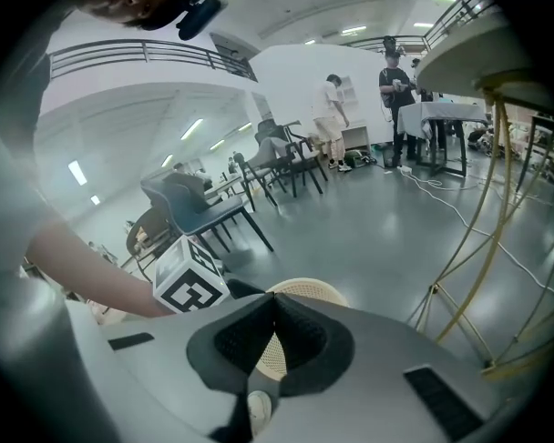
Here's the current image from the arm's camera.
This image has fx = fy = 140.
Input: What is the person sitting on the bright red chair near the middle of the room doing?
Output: There is no bright red chair with a person on it there; the chairs near the middle are dark or bluish and look empty.
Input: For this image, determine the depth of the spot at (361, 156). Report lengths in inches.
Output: Roughly 75.2 in from the viewpoint.
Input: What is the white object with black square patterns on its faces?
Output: A cube with printed markers
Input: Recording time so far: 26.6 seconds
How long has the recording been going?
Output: The recording has been going for 26.6 seconds.
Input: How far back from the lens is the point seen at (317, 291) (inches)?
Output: About 15.0 in.
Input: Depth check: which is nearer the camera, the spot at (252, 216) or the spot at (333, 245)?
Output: It's the spot at (333, 245).
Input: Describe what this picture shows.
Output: A wide-angle view past a gripper's dark jaws shows a large indoor room with a grey floor, several chairs, tables, a railed upper level, and a few people, with someone's arm close by on the left.
